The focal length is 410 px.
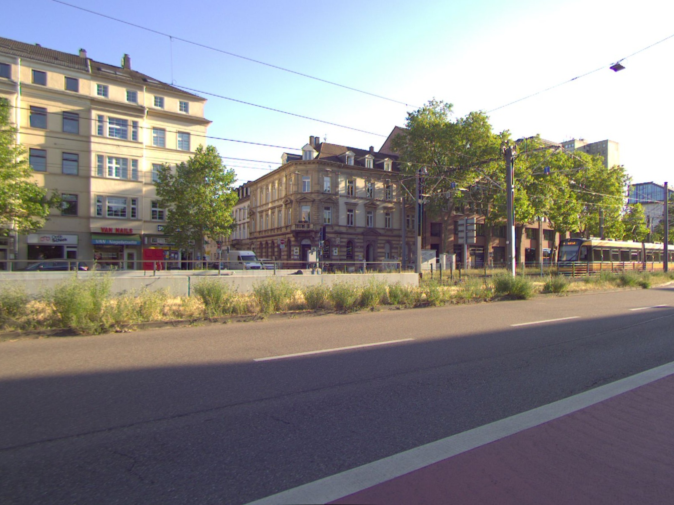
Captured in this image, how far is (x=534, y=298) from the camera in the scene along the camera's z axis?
46.1 feet

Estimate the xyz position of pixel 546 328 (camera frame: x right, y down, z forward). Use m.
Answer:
(4.28, 1.49, 8.54)

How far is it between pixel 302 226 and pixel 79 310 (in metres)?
43.1

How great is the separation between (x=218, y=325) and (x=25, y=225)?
1354 inches

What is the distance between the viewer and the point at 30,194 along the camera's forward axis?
30371 mm

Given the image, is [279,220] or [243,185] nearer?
[279,220]

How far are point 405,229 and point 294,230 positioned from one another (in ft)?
56.1

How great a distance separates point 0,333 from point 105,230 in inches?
1339

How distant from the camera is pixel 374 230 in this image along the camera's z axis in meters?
56.1

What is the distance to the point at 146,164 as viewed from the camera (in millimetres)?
38661

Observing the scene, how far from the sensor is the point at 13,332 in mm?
6641

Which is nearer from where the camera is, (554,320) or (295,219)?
(554,320)

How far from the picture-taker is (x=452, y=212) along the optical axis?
64817mm

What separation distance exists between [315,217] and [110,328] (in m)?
44.1

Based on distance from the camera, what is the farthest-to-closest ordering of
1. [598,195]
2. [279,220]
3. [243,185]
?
[243,185] > [598,195] > [279,220]

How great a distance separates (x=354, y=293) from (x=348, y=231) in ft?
143

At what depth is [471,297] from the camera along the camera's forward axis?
43.0ft

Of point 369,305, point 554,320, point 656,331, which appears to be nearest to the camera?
point 656,331

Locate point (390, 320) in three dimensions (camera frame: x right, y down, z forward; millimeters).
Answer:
(1166, 1430, 9008)

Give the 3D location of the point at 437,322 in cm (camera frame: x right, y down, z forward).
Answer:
(214, 145, 890)

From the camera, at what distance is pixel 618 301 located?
540 inches

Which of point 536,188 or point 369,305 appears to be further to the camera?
point 536,188

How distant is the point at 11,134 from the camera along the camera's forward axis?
2830cm
